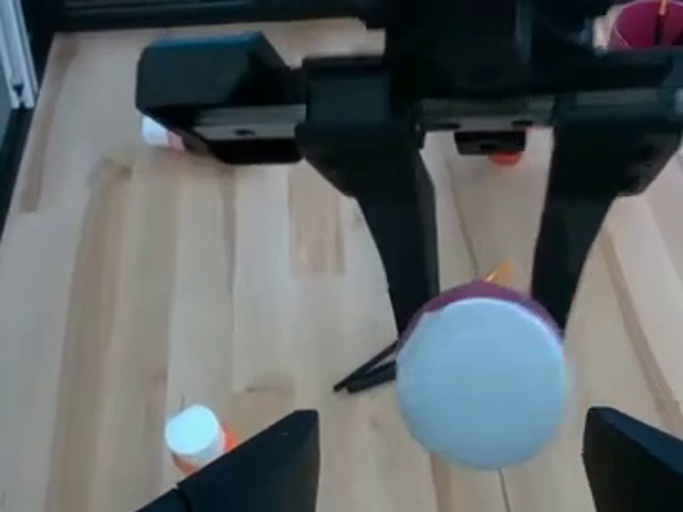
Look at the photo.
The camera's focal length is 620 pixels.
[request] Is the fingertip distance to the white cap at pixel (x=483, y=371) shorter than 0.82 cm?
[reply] no
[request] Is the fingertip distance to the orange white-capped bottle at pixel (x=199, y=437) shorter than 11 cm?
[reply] no
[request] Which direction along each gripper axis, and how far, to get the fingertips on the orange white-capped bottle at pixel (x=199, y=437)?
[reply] 11.7 cm to the left, 10.2 cm down and 17.8 cm forward
